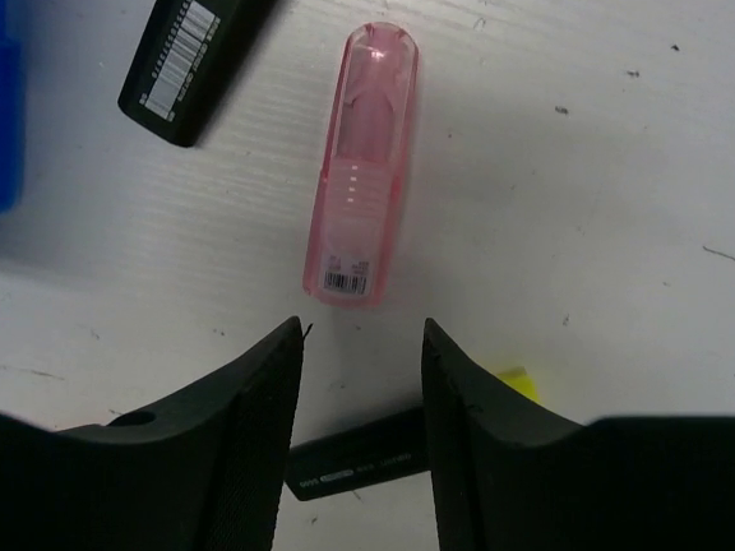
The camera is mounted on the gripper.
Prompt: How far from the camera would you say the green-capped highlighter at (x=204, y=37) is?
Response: approx. 13.1 cm

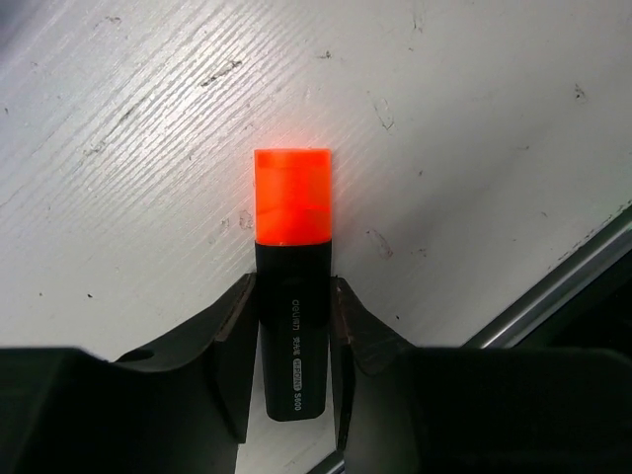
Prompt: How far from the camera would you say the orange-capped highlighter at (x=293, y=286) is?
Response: approx. 13.4 cm

